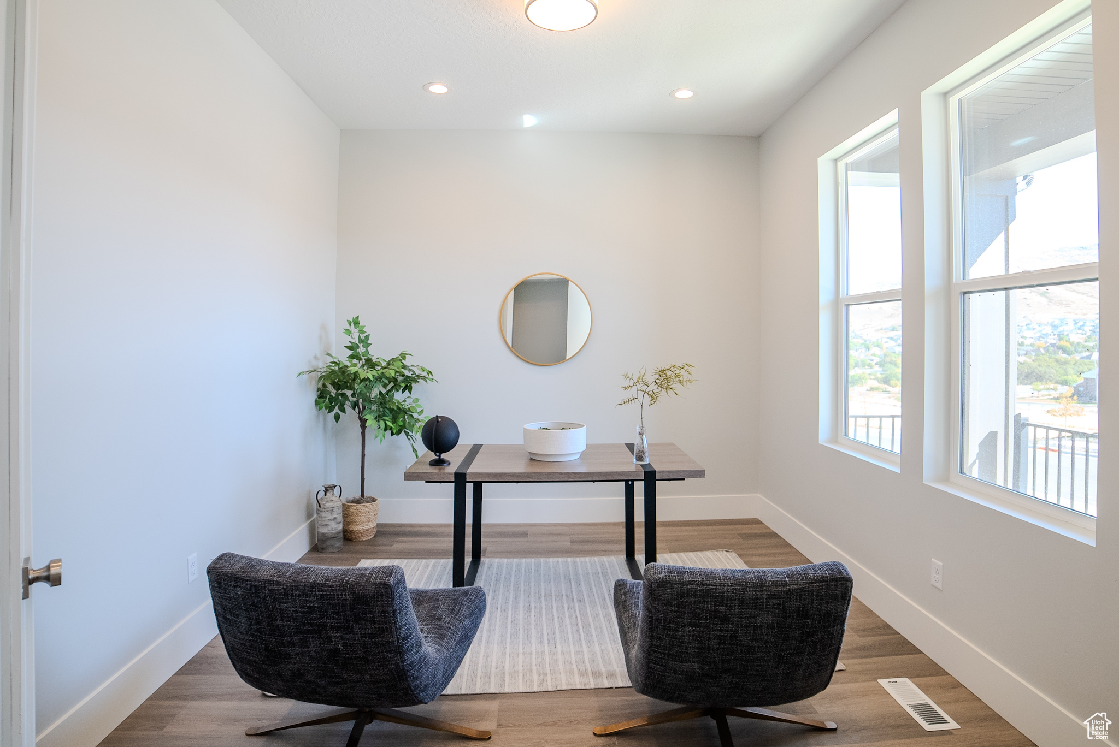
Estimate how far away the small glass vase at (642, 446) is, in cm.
286.3
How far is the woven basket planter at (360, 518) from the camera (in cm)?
383.8
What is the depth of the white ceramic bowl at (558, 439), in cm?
288.5
